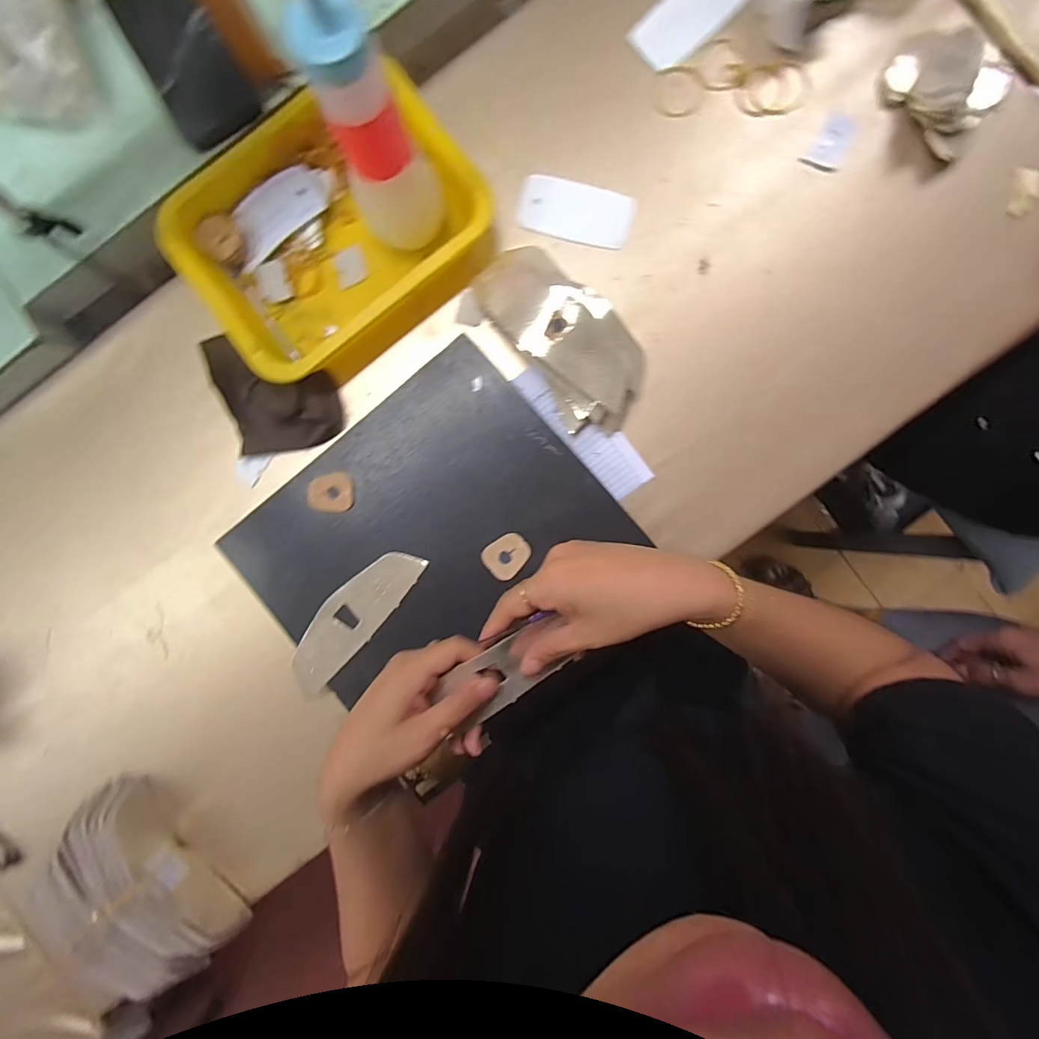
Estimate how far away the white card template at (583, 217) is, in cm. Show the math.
Endpoints: (519, 197), (631, 225)
Real span ≈ 10.8 cm
Apparent span = √((631 - 519)² + (225 - 197)²) = 115 px
Focal length ≈ 460 px
Distance = focal length × real span / apparent span = 460 × 10.8 / 115 = 43.2 cm
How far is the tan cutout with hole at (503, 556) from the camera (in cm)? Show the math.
Endpoints: (489, 572), (525, 539)
Real span ≈ 4.3 cm
Apparent span = √((525 - 489)² + (572 - 539)²) = 49 px
Distance = focal length × real span / apparent span = 460 × 4.3 / 49 = 40.4 cm
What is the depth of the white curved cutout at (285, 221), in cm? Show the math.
Endpoints: (243, 240), (328, 172)
Real span ≈ 10.1 cm
Apparent span = √((328 - 243)² + (240 - 172)²) = 109 px
Distance = focal length × real span / apparent span = 460 × 10.1 / 109 = 42.6 cm
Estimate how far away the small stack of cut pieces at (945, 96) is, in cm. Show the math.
Endpoints: (889, 107), (976, 28)
Real span ≈ 10.3 cm
Apparent span = √((976 - 889)² + (107 - 28)²) = 118 px
Distance = focal length × real span / apparent span = 460 × 10.3 / 118 = 40.2 cm
